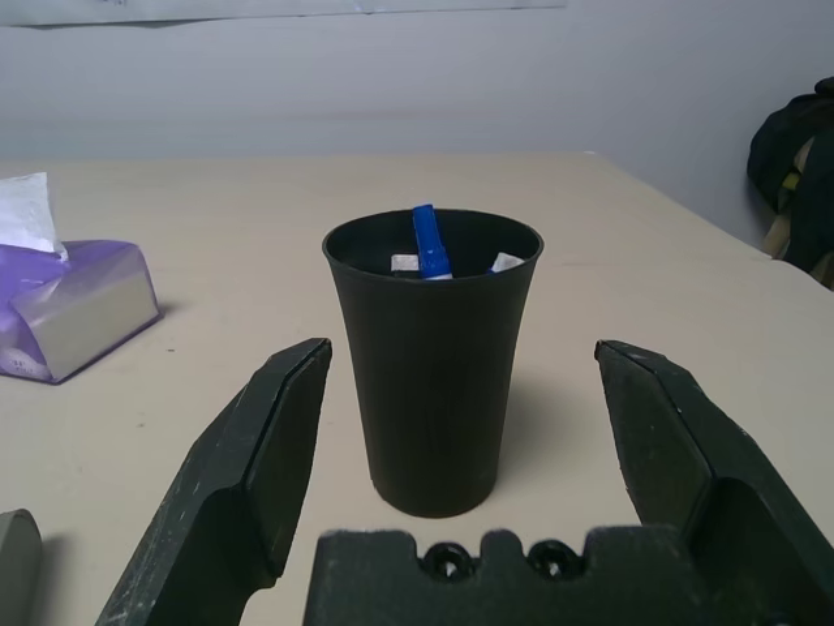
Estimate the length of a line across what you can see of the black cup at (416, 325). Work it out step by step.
Real size ≈ 12.8 cm
Edge pixels: (382, 496), (440, 209)
Apparent size = sqrt((440 - 382)^2 + (496 - 209)^2) = 293 px
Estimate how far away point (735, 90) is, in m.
1.30
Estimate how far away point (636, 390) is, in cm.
10.6
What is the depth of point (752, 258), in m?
0.48
